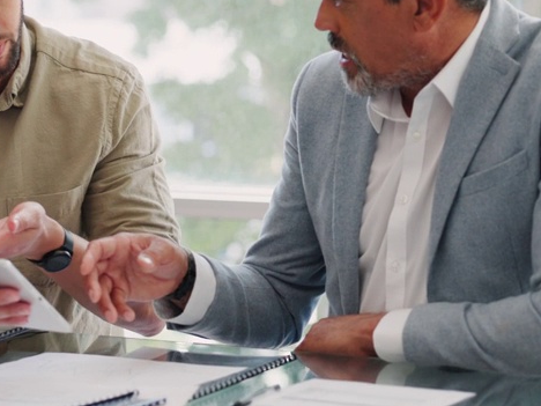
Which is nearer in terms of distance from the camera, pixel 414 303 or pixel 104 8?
pixel 414 303

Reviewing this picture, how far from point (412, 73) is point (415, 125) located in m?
0.08

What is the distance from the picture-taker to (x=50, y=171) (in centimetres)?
239

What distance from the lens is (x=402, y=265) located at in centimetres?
209

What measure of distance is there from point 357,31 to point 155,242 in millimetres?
411

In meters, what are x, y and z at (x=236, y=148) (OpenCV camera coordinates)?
(-0.09, -0.14, 3.70)

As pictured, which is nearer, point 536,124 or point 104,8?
point 536,124

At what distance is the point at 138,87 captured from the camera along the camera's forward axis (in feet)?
8.17

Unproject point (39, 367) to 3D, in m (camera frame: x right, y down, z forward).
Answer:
(-0.28, 0.20, 1.73)

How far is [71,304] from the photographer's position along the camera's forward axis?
2.41 meters

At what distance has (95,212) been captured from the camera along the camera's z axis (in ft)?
7.87

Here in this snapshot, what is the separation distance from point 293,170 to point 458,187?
13.7 inches

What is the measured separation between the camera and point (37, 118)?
2396mm

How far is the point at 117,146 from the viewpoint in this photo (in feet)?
7.95

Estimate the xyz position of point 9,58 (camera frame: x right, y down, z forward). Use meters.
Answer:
(-0.42, -0.24, 2.33)

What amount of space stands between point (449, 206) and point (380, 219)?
155 millimetres

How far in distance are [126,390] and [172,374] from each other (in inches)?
5.9

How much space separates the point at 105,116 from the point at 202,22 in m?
1.30

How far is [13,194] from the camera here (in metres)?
2.38

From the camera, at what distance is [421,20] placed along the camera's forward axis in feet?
6.66

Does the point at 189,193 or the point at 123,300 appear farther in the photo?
the point at 189,193
